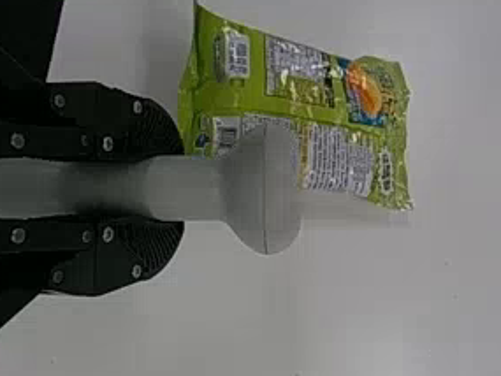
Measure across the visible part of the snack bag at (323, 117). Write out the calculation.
True size ≈ 22.4 cm
Edges: (183, 76), (404, 141)
Size in the image = √((404 − 183)² + (141 − 76)²) = 230 px
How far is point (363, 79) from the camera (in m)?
0.366
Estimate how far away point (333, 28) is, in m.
0.426
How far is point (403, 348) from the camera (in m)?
0.377
